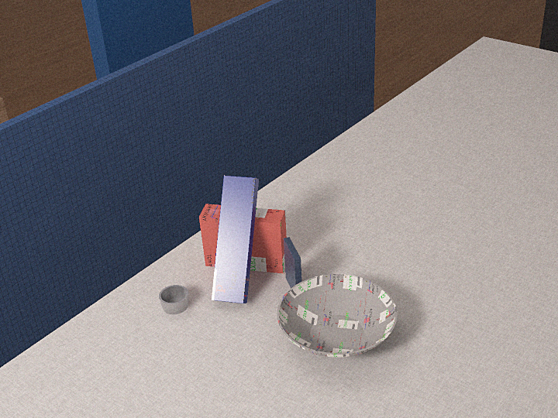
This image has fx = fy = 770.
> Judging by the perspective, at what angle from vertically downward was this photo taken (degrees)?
56
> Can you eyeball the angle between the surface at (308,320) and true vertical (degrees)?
56
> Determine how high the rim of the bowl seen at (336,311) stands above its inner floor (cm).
3.6
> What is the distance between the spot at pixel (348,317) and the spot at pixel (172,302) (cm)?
24.3
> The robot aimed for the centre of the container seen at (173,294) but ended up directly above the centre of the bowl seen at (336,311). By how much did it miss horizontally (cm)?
22.8
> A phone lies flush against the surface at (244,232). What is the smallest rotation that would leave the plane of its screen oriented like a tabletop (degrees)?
51
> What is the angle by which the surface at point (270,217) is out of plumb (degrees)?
90
